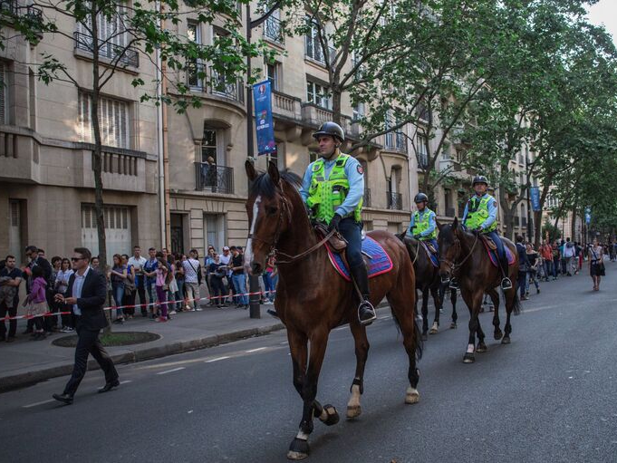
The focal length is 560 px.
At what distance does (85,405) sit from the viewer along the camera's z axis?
6.94 m

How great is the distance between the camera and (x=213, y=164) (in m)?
22.3

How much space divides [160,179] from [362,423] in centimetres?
1631

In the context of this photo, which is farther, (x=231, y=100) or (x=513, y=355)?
(x=231, y=100)

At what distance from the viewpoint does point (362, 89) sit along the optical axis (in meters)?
21.4

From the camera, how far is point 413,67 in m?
21.4

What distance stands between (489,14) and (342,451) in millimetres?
19161

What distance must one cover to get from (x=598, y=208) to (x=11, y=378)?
4296 cm

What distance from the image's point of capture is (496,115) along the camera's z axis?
89.1 ft

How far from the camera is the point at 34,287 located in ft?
42.2

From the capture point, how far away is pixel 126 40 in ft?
64.0

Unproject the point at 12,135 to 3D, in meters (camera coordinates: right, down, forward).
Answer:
(-7.78, -2.52, 14.77)

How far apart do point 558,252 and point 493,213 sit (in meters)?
24.4

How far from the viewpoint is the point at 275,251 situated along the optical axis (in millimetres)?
4797

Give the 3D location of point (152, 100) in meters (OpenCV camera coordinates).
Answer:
(-5.49, -4.63, 19.81)

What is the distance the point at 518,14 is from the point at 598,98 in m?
12.0

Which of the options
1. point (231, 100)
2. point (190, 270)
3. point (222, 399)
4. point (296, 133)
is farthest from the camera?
point (296, 133)

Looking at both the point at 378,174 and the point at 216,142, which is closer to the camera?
the point at 216,142

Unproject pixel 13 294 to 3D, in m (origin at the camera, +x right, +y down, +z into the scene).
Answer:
(-6.74, 1.45, 12.83)

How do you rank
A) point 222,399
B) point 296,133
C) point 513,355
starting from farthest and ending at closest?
1. point 296,133
2. point 513,355
3. point 222,399

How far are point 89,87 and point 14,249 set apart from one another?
5623 mm

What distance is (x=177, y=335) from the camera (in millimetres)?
12617

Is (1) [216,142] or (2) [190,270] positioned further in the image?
(1) [216,142]
